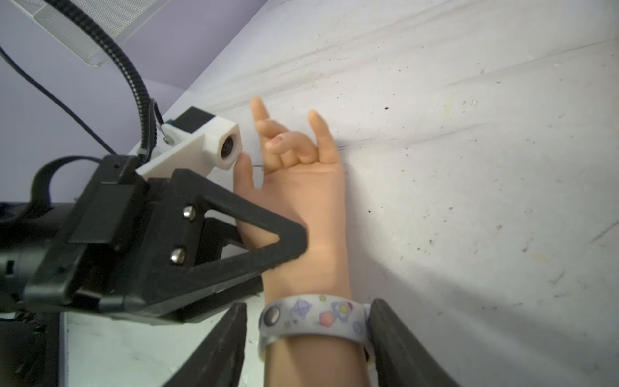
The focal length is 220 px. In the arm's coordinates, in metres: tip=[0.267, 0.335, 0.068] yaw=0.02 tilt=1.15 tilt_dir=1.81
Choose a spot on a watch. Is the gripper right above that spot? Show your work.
Watch: pixel (314, 319)
Going straight down, the gripper lands at: (313, 315)
Error right in the image ≈ 0.000 m
Error up in the image ≈ -0.001 m
Image right, in the arm's axes = (cos(yaw), sin(yaw)) = (cos(0.02), sin(0.02)) = (1.000, 0.020)
Image up, in the arm's axes = (-sin(yaw), cos(yaw)) = (-0.020, 1.000)
Move = error right · image right + error up · image up = 0.000 · (1.000, 0.020) + (-0.001) · (-0.020, 1.000) = (0.000, -0.001) m
Target = tip + move = (0.267, 0.335) + (0.000, -0.001) = (0.267, 0.334) m
Distance to move = √(0.000² + (-0.001)²) = 0.001 m
Lined up (within 0.02 m)? 0.001 < 0.02, so yes
